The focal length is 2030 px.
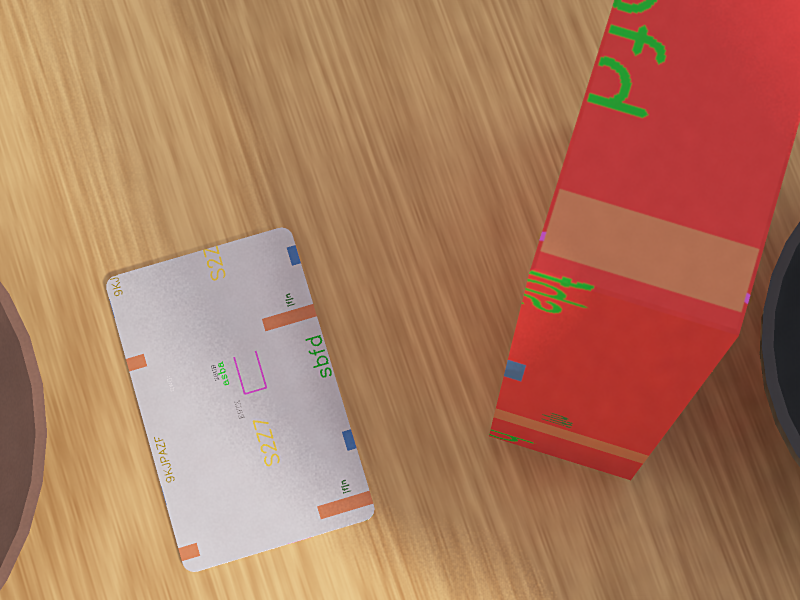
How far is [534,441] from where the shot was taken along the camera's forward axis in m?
0.543

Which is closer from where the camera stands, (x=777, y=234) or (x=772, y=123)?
(x=772, y=123)

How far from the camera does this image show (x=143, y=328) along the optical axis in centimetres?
56.4

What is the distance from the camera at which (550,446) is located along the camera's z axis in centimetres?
54.3

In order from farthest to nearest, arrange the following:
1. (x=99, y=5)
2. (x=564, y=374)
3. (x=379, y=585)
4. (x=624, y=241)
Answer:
1. (x=99, y=5)
2. (x=379, y=585)
3. (x=564, y=374)
4. (x=624, y=241)

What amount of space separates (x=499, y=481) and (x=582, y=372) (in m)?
0.114

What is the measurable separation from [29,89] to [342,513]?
15.2cm

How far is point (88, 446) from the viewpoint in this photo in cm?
55.7

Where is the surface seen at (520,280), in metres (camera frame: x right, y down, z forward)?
(0.034, -0.005, 0.568)

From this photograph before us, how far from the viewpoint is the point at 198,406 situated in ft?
1.832

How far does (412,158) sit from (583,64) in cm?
5.7

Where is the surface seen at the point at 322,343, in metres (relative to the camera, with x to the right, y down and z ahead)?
(-0.021, 0.012, 0.563)

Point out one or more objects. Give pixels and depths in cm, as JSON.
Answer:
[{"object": "card", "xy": [239, 399], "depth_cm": 55.9}]

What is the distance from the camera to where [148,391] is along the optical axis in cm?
55.9

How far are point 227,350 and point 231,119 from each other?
2.66 inches

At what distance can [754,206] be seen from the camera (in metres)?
0.381

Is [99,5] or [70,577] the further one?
[99,5]

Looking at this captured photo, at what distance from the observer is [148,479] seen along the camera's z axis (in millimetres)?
555
